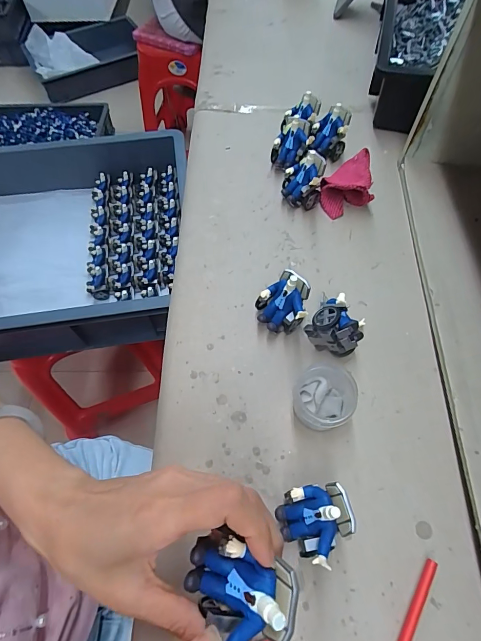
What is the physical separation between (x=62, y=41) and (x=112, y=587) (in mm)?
2783

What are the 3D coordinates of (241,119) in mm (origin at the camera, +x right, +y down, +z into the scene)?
(1, -318, 580)

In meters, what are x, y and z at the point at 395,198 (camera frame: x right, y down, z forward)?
(0.201, -0.158, 0.476)

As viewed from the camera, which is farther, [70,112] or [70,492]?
[70,112]

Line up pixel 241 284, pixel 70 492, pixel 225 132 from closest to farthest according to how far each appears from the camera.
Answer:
pixel 70 492
pixel 241 284
pixel 225 132

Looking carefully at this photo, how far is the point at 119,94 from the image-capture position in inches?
80.38

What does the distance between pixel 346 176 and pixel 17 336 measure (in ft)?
1.723

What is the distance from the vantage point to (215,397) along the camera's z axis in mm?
355

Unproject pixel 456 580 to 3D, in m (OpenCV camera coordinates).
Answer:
(0.167, 0.200, 0.283)

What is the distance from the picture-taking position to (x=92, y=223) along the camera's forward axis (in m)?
0.763

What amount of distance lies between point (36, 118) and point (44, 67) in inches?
29.14

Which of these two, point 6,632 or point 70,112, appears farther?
point 70,112

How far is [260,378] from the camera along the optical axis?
364 millimetres

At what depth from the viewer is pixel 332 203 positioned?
47.4cm

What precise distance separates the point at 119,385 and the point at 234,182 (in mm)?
864

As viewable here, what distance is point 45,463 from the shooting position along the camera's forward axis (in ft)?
0.803

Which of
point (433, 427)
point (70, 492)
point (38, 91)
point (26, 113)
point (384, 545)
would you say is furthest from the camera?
point (38, 91)

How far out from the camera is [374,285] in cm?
41.9

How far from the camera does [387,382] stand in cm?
36.2

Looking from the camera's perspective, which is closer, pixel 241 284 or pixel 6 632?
pixel 6 632

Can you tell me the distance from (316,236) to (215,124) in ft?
0.894

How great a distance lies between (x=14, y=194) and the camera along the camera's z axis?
808 millimetres

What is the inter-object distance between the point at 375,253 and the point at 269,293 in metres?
0.161
